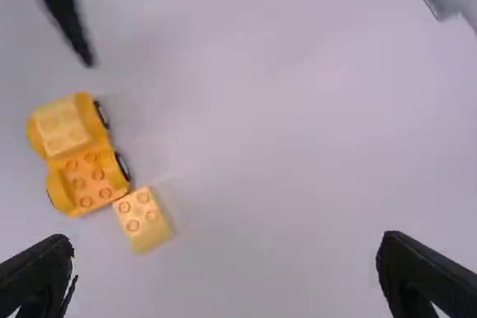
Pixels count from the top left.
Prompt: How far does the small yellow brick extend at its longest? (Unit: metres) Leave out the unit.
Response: 0.049

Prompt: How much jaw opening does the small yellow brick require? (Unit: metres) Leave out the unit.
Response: 0.034

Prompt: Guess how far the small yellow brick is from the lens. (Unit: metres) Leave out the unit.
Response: 0.256

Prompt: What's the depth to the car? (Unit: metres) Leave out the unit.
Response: 0.259

